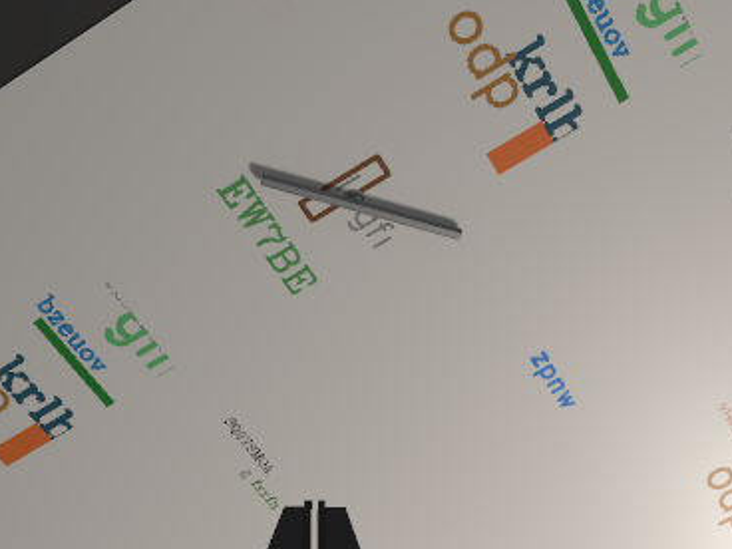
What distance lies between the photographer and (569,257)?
313mm

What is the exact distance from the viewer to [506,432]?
338 mm

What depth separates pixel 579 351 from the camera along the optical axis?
0.327 metres

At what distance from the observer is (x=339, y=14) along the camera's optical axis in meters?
0.277

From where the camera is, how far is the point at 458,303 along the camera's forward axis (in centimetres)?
31.6

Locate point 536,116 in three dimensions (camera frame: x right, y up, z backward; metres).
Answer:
(0.049, 0.046, -0.293)

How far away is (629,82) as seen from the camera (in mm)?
291

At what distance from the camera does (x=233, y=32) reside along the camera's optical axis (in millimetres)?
277

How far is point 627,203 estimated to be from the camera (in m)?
0.307

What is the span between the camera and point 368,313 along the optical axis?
0.315m
